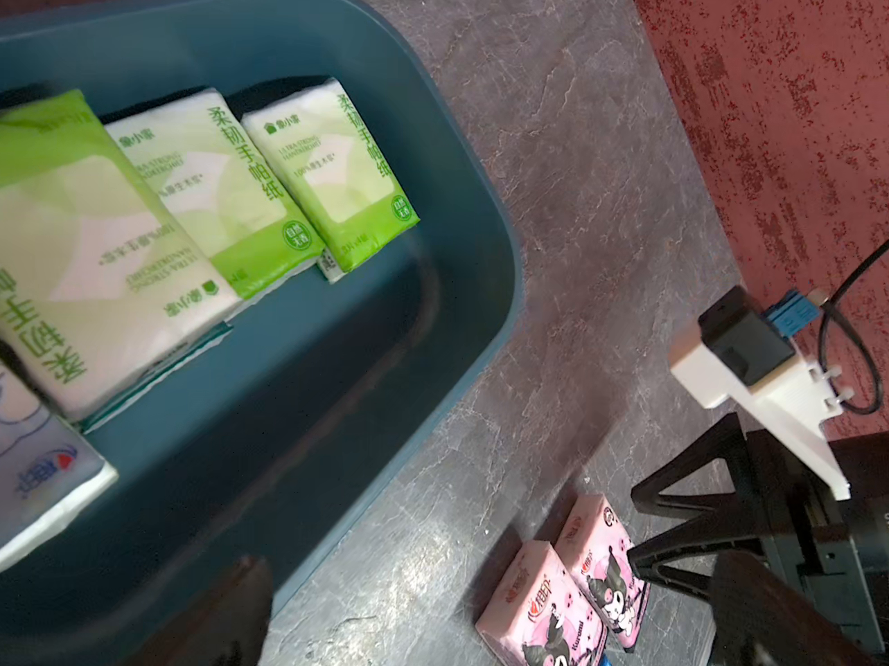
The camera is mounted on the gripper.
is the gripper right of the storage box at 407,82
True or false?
true
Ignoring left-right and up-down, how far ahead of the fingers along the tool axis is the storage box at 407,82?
It's 0.179 m.
